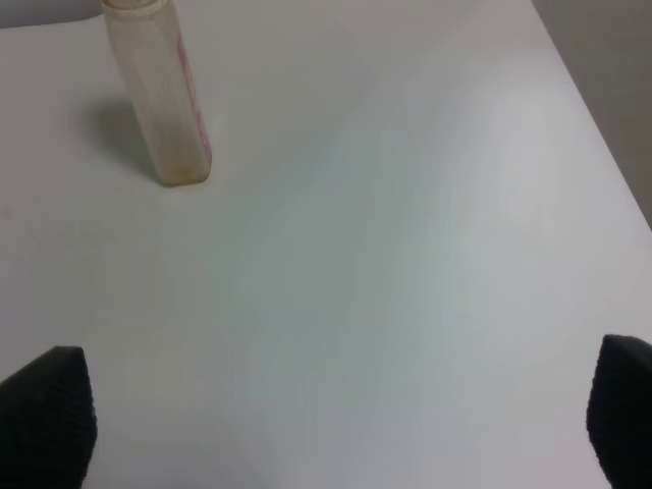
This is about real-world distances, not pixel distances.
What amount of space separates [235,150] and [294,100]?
0.240 feet

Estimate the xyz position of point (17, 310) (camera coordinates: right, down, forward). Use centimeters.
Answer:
(-19.4, 3.9, 39.4)

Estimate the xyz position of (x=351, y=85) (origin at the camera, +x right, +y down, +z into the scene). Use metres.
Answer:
(0.024, -0.139, 0.523)

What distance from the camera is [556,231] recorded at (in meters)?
0.423

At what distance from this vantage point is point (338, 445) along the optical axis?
0.336 metres

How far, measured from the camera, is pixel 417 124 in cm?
49.1

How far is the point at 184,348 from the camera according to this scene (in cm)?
37.4

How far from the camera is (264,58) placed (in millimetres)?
547

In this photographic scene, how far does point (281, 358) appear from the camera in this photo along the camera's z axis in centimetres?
36.9

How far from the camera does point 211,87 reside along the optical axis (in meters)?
0.526

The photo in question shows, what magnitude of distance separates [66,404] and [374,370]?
269 millimetres

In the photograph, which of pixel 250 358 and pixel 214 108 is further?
pixel 214 108

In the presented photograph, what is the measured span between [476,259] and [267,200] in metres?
0.153

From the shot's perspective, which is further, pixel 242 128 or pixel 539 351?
pixel 242 128

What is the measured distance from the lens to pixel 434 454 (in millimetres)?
332

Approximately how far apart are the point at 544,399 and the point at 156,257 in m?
0.260
